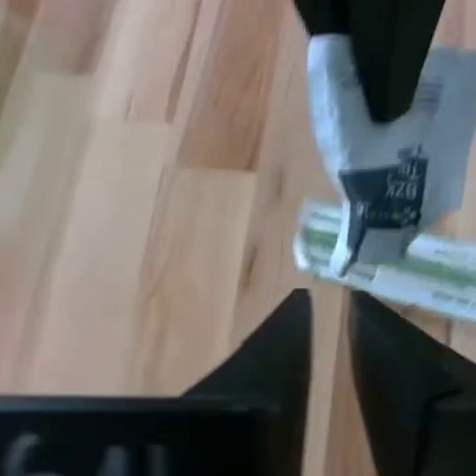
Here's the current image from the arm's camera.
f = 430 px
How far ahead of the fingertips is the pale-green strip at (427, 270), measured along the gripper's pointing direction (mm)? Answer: ~63 millimeters
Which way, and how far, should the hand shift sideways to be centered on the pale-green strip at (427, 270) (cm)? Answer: 4.3 centimeters right
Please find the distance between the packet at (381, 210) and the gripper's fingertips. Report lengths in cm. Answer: ~2.9 centimeters
